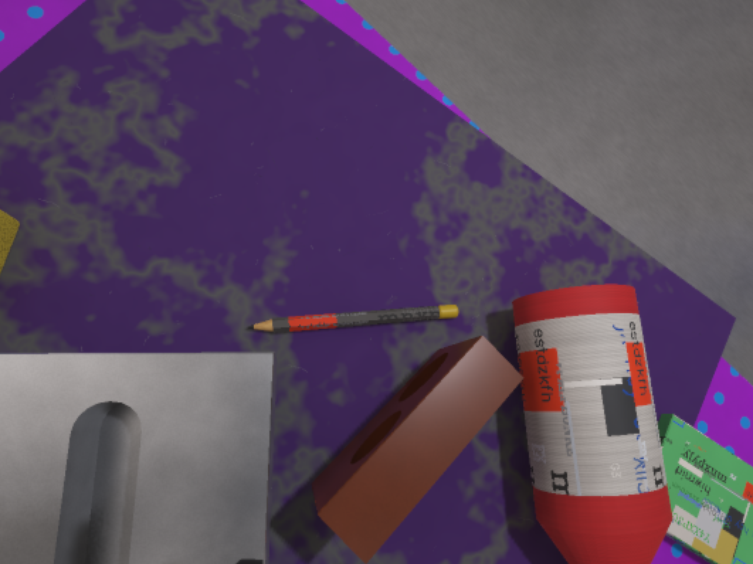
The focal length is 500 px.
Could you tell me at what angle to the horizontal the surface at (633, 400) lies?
10 degrees
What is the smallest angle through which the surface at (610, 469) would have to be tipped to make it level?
20 degrees
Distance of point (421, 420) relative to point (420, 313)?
8.7 cm
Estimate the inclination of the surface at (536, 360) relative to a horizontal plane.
73 degrees
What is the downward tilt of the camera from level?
74 degrees
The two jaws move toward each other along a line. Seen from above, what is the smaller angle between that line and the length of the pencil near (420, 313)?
8 degrees
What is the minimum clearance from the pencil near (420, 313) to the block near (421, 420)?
1.7 cm
